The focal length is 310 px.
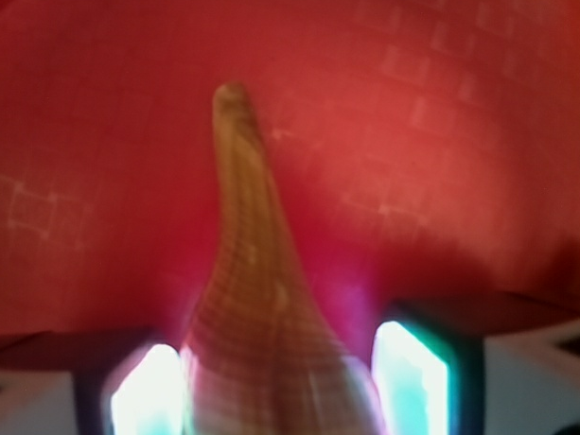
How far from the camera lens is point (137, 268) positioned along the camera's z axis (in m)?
0.069

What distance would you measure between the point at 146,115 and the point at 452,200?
7.2 cm

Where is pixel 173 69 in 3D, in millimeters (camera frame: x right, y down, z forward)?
(-25, -32, 66)

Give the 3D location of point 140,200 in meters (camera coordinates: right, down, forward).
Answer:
(-0.033, -0.004, 0.068)

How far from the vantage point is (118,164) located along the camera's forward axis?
6.7 cm

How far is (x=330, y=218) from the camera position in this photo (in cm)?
7.2

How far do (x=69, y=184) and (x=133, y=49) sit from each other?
33mm

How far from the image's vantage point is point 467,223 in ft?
0.242

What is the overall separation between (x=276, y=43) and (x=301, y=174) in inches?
1.15

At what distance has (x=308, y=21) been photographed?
0.067 meters

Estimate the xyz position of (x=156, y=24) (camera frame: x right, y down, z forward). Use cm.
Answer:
(-2.9, -4.2, 6.4)

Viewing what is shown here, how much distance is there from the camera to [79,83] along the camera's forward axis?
6.4 centimetres

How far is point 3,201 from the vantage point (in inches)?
2.50

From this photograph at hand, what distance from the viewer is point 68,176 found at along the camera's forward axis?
66 millimetres

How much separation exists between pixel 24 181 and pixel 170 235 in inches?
1.40

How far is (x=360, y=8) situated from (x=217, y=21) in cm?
3.2

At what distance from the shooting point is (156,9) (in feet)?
0.209
